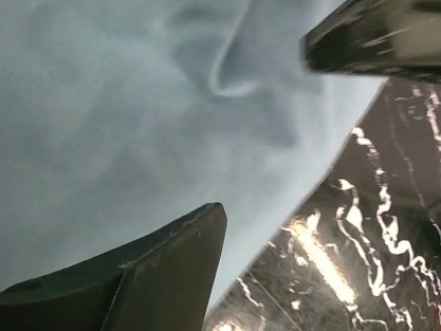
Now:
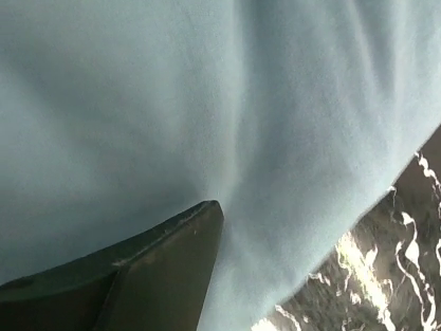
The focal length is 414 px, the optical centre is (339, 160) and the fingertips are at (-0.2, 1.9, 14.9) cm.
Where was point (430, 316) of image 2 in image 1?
[378, 279]
